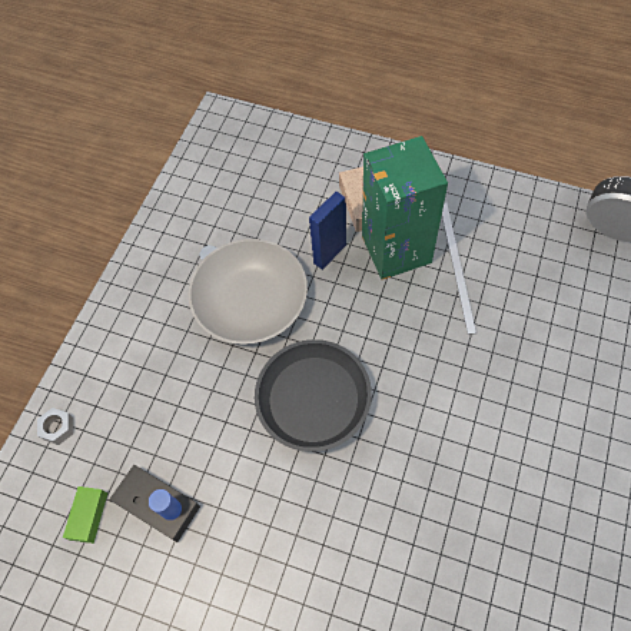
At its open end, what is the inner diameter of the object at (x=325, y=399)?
Around 0.12 meters.
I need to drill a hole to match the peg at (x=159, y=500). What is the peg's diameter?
Around 0.02 meters.
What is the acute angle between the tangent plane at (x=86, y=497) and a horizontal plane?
Around 0°.
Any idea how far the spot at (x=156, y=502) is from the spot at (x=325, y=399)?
Around 0.21 meters.
